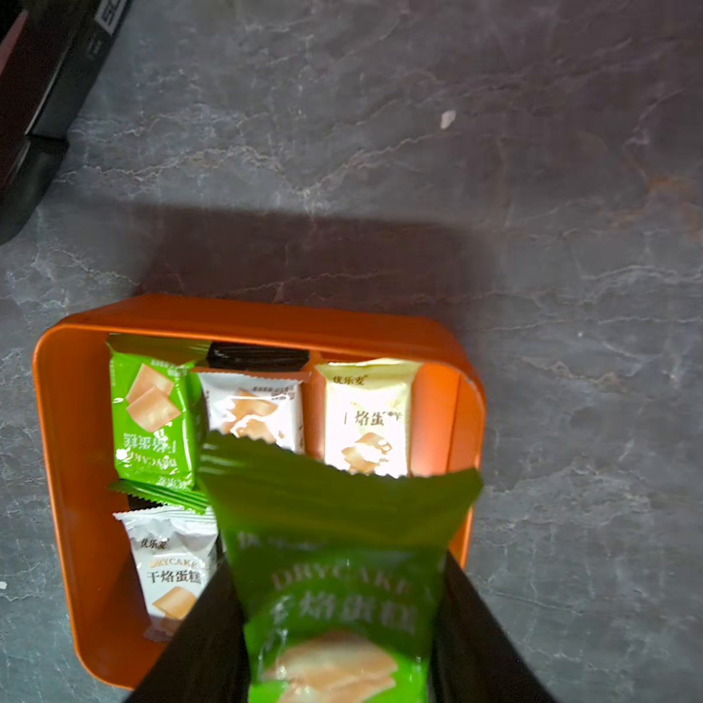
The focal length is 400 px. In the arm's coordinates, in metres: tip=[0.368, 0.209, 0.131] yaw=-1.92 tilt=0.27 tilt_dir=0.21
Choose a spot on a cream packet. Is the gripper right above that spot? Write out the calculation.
Cream packet: at (366, 386)
Where the gripper would land: (336, 569)
Offset right in the image ≈ -0.001 m
Offset up in the image ≈ 0.008 m
Image right, in the arm's axes = (cos(yaw), sin(yaw)) = (cos(-1.92), sin(-1.92)) = (-0.342, -0.940)
Image up, in the arm's axes = (-sin(yaw), cos(yaw)) = (0.940, -0.342)
Move = offset right × image right + offset up × image up = -0.001 × (-0.342, -0.940) + 0.008 × (0.940, -0.342) = (0.008, -0.002) m
New position = tip + move = (0.368, 0.209) + (0.008, -0.002) = (0.376, 0.207) m
Length of the move = √(0.008² + (-0.002)²) = 0.008 m
Lined up (within 0.02 m)? 0.008 < 0.02, so yes
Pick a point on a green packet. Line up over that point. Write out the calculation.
Green packet: at (159, 416)
Where the gripper would land: (336, 569)
Offset right in the image ≈ -0.100 m
Offset up in the image ≈ -0.006 m, after correcting for the viewing angle (in raw pixels, the point is above the landing spot)
Image right, in the arm's axes = (cos(yaw), sin(yaw)) = (cos(-1.92), sin(-1.92)) = (-0.342, -0.940)
Image up, in the arm's axes = (-sin(yaw), cos(yaw)) = (0.940, -0.342)
Move = offset right × image right + offset up × image up = -0.100 × (-0.342, -0.940) + (-0.006) × (0.940, -0.342) = (0.029, 0.096) m
New position = tip + move = (0.368, 0.209) + (0.029, 0.096) = (0.397, 0.305) m
Length of the move = √(0.029² + 0.096²) = 0.100 m
Lined up before the move (within 0.02 m)? 0.100 ≥ 0.02, so no
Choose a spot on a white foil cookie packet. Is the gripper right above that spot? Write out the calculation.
White foil cookie packet: at (171, 535)
Where the gripper would land: (336, 569)
Offset right in the image ≈ -0.103 m
Offset up in the image ≈ -0.073 m, after correcting for the viewing angle (in raw pixels, the point is above the landing spot)
Image right, in the arm's axes = (cos(yaw), sin(yaw)) = (cos(-1.92), sin(-1.92)) = (-0.342, -0.940)
Image up, in the arm's axes = (-sin(yaw), cos(yaw)) = (0.940, -0.342)
Move = offset right × image right + offset up × image up = -0.103 × (-0.342, -0.940) + (-0.073) × (0.940, -0.342) = (-0.033, 0.122) m
New position = tip + move = (0.368, 0.209) + (-0.033, 0.122) = (0.335, 0.331) m
Length of the move = √((-0.033)² + 0.122²) = 0.126 m
Lined up (within 0.02 m)? 0.126 ≥ 0.02, so no
